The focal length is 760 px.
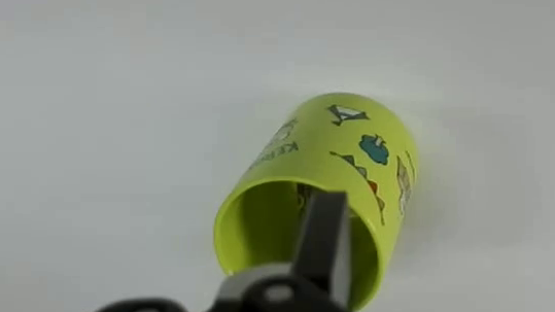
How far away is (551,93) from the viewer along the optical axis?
380 mm

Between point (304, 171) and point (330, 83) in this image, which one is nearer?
point (304, 171)

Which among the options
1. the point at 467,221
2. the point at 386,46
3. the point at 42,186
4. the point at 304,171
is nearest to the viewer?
the point at 304,171

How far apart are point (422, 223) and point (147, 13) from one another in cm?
20.0

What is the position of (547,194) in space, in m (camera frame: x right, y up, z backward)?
(0.153, -0.022, -0.411)

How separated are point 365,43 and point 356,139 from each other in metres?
0.060

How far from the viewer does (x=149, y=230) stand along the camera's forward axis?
527mm

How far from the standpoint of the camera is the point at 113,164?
508mm

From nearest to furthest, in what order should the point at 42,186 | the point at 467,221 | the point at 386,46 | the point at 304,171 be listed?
the point at 304,171, the point at 386,46, the point at 467,221, the point at 42,186

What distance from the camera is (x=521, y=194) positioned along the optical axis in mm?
417

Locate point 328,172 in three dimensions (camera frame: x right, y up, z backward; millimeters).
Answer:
(24, -7, -343)

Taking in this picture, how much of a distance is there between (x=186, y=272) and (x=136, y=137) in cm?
10.5

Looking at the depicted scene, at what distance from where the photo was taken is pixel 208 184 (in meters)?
0.491

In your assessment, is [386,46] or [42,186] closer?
[386,46]

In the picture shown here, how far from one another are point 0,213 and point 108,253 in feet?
0.261

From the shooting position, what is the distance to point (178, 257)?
20.95 inches

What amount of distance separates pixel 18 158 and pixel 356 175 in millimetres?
270

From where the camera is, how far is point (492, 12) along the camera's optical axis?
1.214ft

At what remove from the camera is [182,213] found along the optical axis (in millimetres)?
510

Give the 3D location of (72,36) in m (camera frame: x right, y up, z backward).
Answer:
(-0.117, 0.070, -0.467)

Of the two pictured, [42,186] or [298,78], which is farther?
[42,186]

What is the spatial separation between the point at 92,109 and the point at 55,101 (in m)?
0.025

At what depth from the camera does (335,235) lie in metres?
0.138
